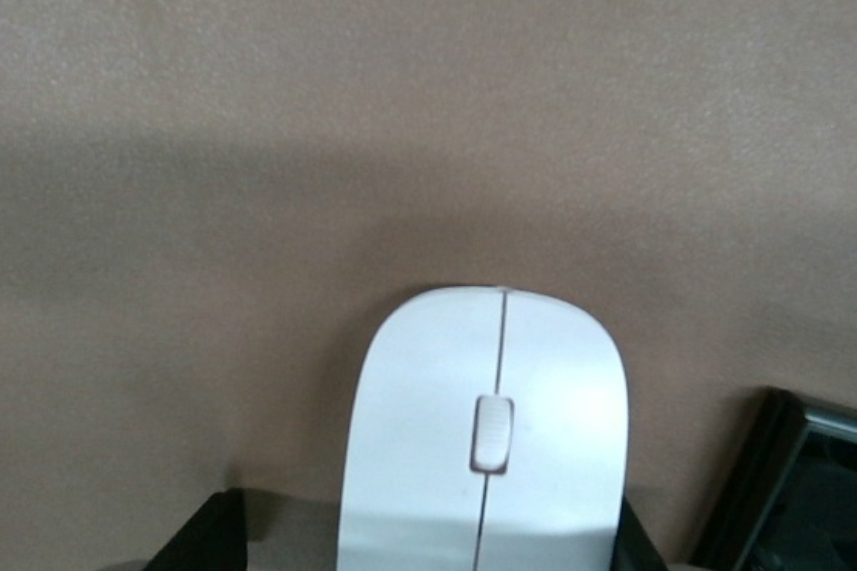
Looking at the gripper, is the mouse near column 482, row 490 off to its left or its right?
right

